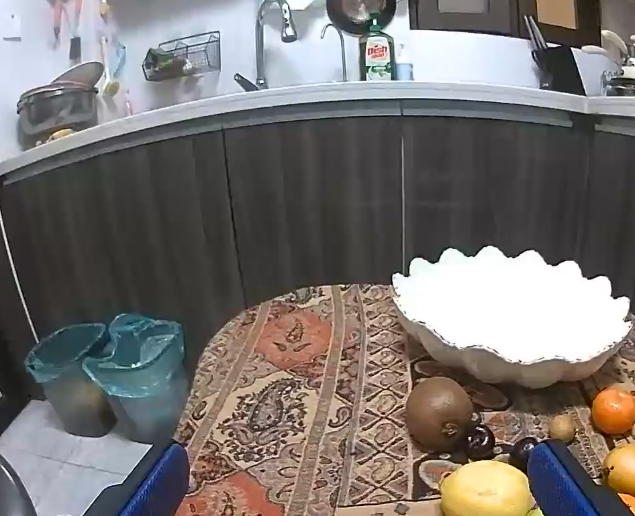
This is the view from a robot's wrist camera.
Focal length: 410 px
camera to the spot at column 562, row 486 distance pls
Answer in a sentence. From where the picture was taken, the spot at column 562, row 486 is about 0.075 meters away.
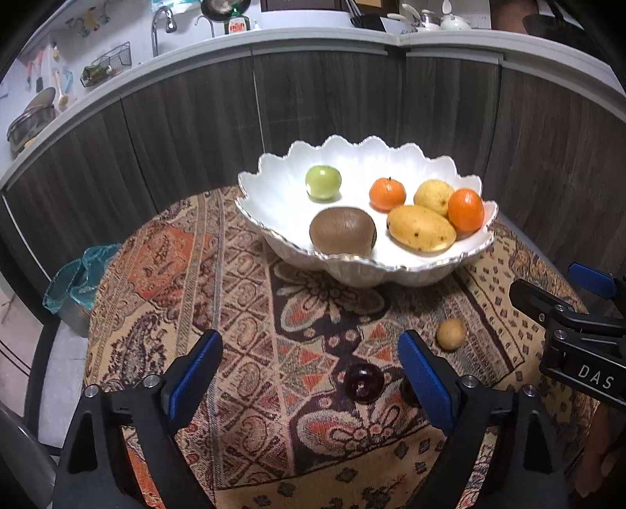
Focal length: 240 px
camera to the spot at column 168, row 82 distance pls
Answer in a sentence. From where the picture was taken, the spot at column 168, row 82 is about 0.422 meters away.
